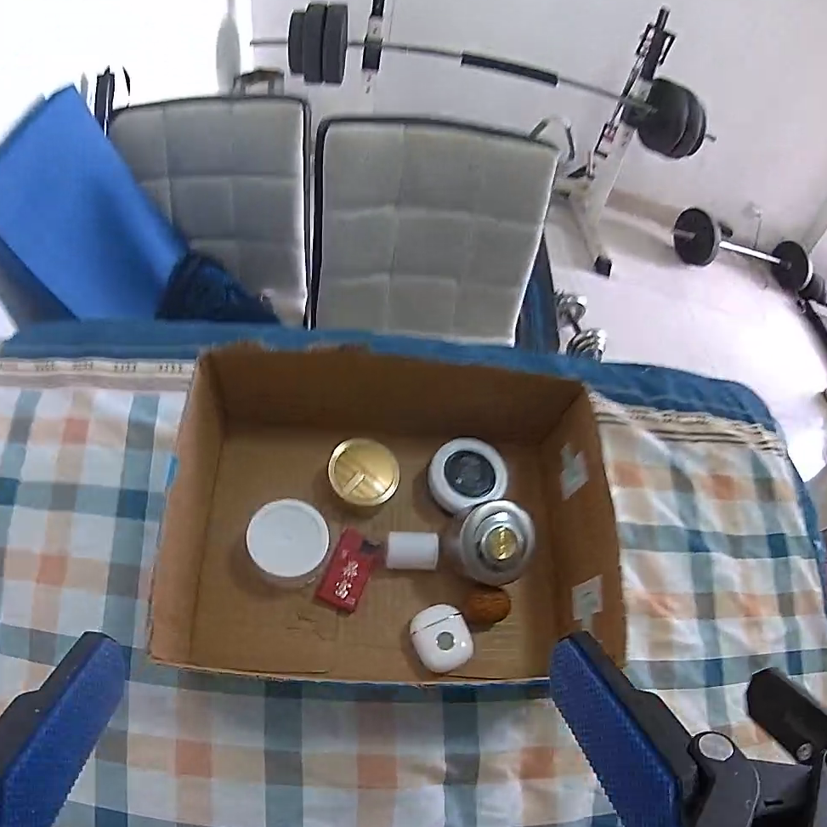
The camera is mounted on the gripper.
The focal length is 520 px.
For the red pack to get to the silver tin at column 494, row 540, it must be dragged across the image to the right.
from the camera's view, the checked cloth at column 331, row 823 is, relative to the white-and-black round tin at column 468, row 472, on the left.
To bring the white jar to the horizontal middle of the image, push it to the right.
